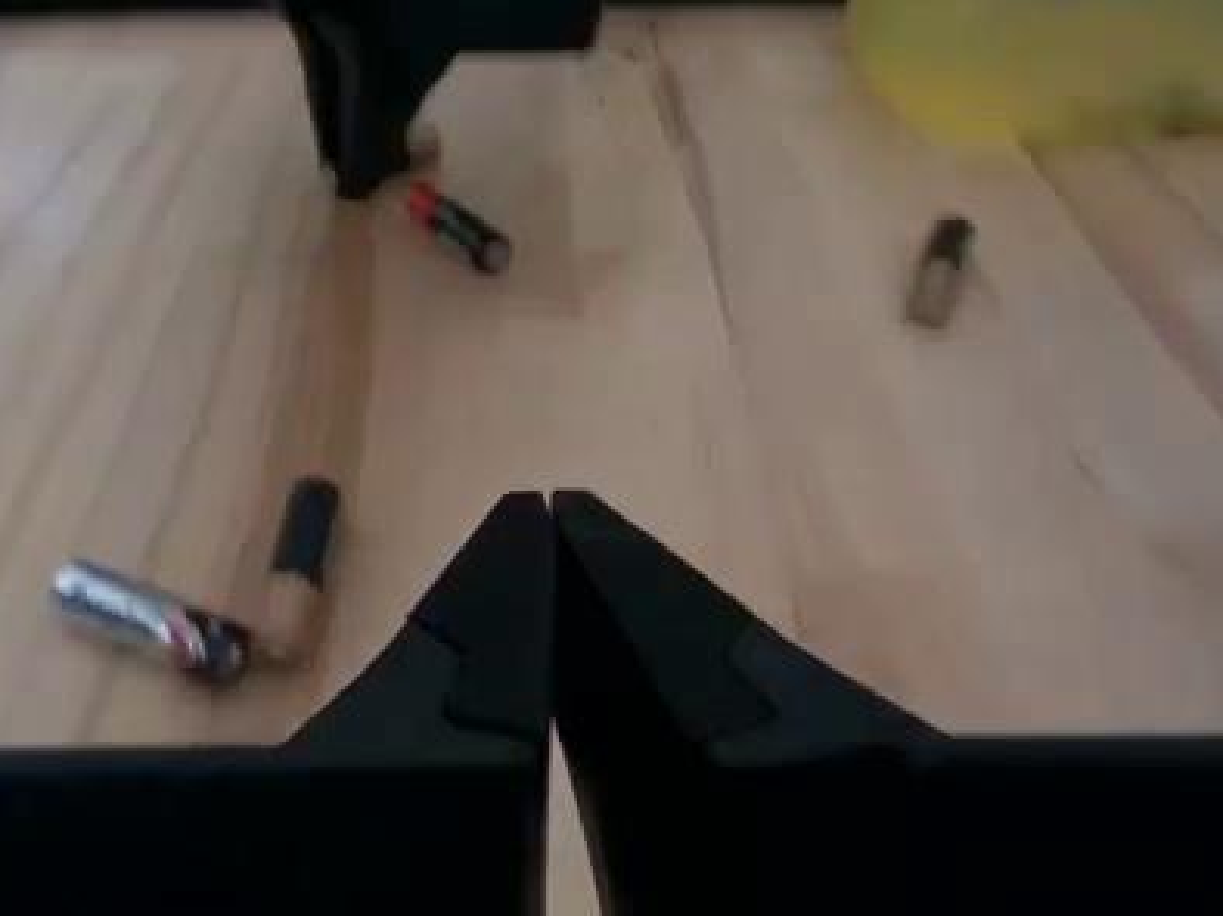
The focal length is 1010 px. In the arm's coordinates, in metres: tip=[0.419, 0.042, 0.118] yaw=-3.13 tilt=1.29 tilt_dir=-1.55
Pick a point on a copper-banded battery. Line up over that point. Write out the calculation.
Copper-banded battery: at (125, 610)
Where the gripper would land: below the image
Gap right in the image ~ -0.094 m
Gap up in the image ~ 0.079 m
Image right, in the arm's axes = (cos(yaw), sin(yaw)) = (cos(-3.13), sin(-3.13)) = (-1.000, -0.012)
Image up, in the arm's axes = (-sin(yaw), cos(yaw)) = (0.012, -1.000)
Move = gap right * image right + gap up * image up = -0.094 * (-1.000, -0.012) + 0.079 * (0.012, -1.000) = (0.095, -0.078) m
Goal = tip + move = (0.419, 0.042) + (0.095, -0.078) = (0.514, -0.036) m
Length of the move = sqrt(0.095**2 + (-0.078)**2) = 0.123 m
Lined up to begin with (within 0.02 m)? 0.123 >= 0.02, so no
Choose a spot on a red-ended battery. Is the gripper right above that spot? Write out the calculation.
Red-ended battery: at (436, 212)
Where the gripper would land: below the image
Gap right in the image ~ -0.025 m
Gap up in the image ~ 0.250 m
Image right, in the arm's axes = (cos(yaw), sin(yaw)) = (cos(-3.13), sin(-3.13)) = (-1.000, -0.012)
Image up, in the arm's axes = (-sin(yaw), cos(yaw)) = (0.012, -1.000)
Move = gap right * image right + gap up * image up = -0.025 * (-1.000, -0.012) + 0.250 * (0.012, -1.000) = (0.028, -0.250) m
Goal = tip + move = (0.419, 0.042) + (0.028, -0.250) = (0.447, -0.208) m
Length of the move = sqrt(0.028**2 + (-0.250)**2) = 0.252 m
Lined up (within 0.02 m)? 0.252 >= 0.02, so no
